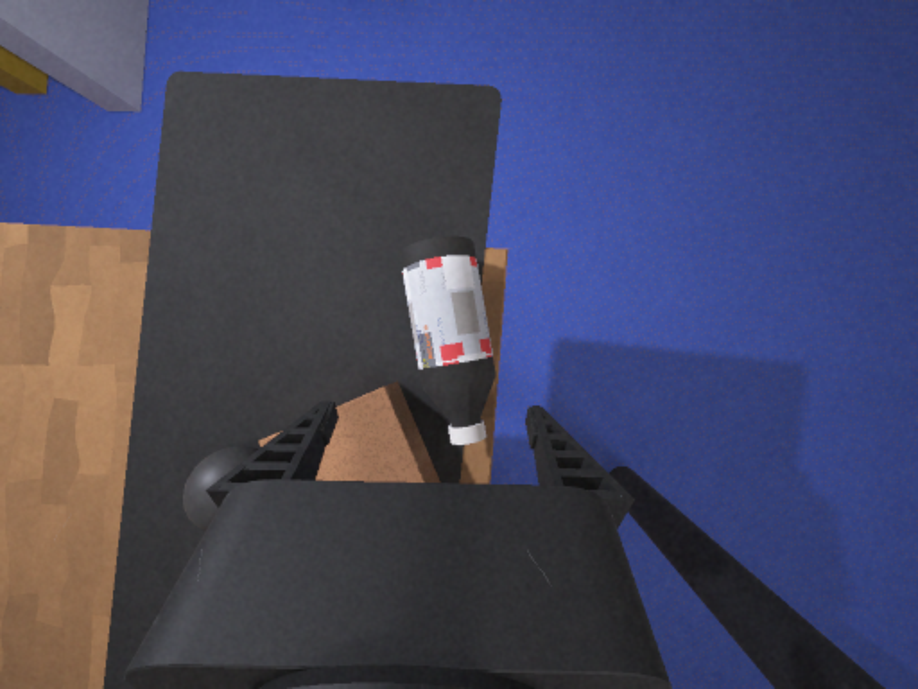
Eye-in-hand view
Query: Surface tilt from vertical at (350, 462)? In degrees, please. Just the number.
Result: 90
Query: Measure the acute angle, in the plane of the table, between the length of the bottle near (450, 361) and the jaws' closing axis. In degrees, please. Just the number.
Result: 79
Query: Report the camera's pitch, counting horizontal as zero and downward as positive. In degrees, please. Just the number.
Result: 85
